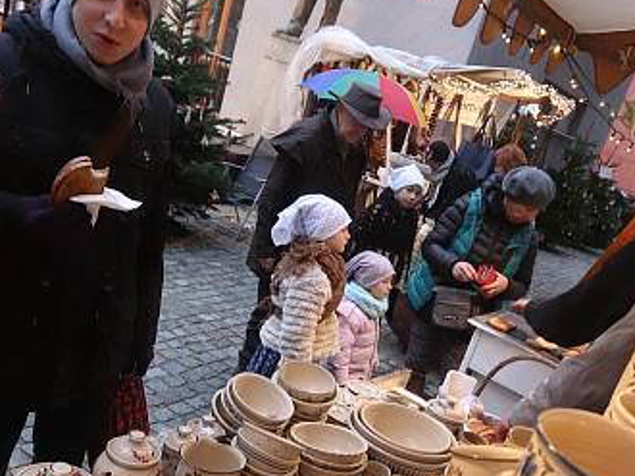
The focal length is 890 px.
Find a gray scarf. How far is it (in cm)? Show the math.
Pixel: (104, 76)
Opposite edges: (41, 8), (147, 91)
Apparent size = √((147 − 41)² + (91 − 8)²) = 135 px
True size ≈ 25.9 cm
Depth = focal length × true size / apparent size = 890 × 25.9 / 135 = 170.7 cm
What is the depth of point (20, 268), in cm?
177.6
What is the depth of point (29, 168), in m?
1.72
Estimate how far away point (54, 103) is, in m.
1.70
